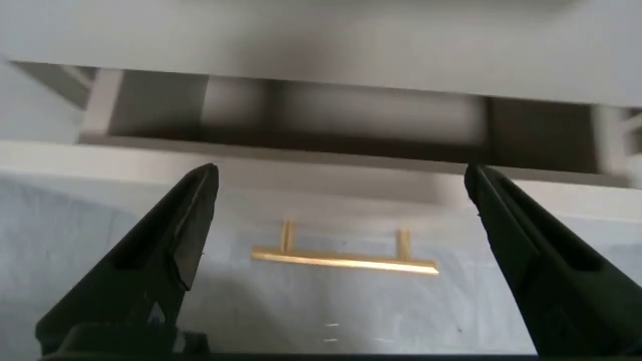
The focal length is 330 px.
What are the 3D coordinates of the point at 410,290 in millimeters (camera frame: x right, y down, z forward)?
(180, 217, 635)

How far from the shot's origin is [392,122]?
1.178ft

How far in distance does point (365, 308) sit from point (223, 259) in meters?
0.30

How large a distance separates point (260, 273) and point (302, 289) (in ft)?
0.30

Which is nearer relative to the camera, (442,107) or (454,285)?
(442,107)

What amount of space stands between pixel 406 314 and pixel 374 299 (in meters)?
0.07

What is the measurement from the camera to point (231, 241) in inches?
26.84

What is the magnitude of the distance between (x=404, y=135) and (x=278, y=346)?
483mm

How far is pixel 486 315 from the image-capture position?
610mm

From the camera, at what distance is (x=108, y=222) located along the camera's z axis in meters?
0.70

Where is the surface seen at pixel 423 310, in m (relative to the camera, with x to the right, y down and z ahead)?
(0.202, 0.252, 0.622)

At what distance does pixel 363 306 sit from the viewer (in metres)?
0.63

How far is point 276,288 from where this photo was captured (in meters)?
0.65

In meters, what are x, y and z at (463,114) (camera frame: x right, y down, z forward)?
(0.159, -0.070, 0.355)

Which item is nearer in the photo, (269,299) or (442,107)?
(442,107)

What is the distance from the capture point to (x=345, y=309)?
63.4 centimetres

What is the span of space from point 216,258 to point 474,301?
0.52m

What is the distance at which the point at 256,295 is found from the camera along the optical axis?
65.2cm

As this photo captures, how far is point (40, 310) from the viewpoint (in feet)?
2.16

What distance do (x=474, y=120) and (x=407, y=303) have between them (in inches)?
16.12
